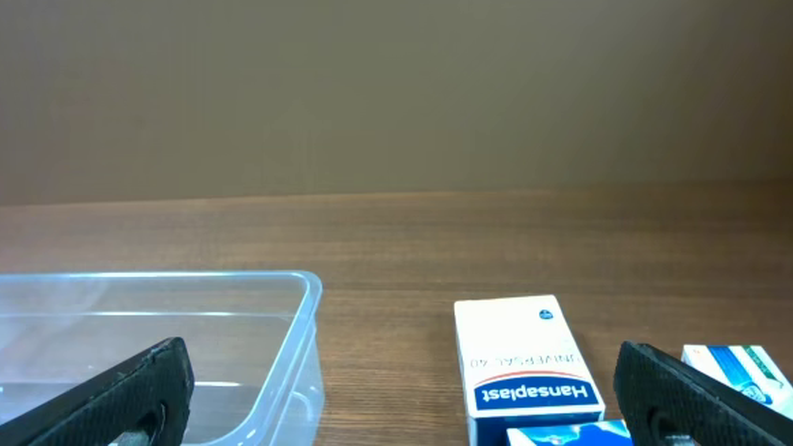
The gap between the jaw tips and the container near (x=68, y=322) is about 34.1cm.
The gap between the jaw tips and the box near (x=526, y=379) is about 21.2cm.
